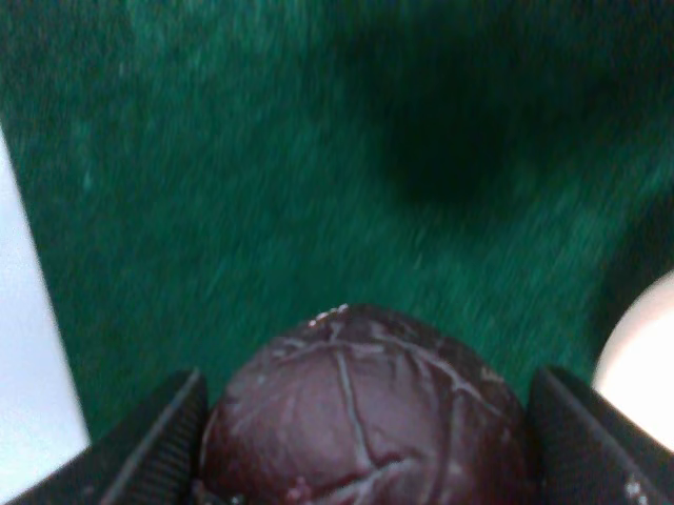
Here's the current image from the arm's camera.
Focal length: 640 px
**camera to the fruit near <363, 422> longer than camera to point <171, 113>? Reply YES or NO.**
NO

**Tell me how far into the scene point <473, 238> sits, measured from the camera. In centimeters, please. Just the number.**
23.7

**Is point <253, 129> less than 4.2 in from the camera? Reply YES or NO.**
NO

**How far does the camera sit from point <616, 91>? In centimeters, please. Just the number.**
21.4

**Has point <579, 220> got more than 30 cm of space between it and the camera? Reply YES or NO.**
NO

